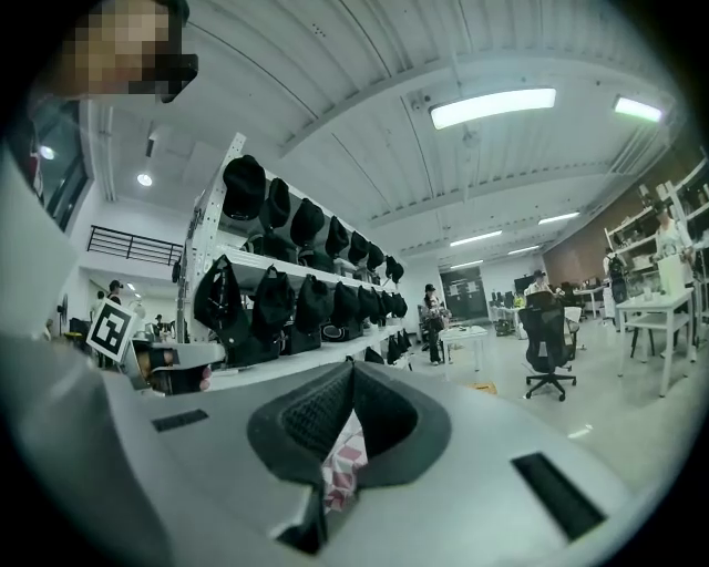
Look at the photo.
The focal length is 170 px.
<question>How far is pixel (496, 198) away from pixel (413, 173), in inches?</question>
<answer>roughly 71.7 in</answer>
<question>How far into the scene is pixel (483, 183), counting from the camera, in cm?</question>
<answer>roughly 199.1 cm</answer>
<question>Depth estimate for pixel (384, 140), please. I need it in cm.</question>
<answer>roughly 143.3 cm</answer>
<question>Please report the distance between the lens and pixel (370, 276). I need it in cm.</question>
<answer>roughly 163.8 cm</answer>
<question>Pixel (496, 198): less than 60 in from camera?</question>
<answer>nope</answer>
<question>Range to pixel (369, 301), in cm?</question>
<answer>roughly 107.1 cm</answer>
